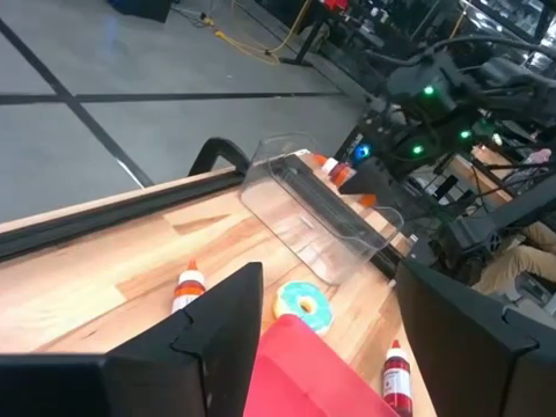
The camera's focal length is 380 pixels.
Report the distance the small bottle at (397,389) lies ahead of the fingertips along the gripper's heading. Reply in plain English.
The small bottle at (397,389) is 0.265 m ahead.

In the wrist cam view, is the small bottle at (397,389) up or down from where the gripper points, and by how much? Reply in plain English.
Just 0.311 m down.

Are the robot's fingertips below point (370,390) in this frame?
No.

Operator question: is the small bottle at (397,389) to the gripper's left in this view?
no

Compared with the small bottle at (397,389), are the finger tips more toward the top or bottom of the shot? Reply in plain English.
The finger tips are closer to the top edge than the small bottle at (397,389).

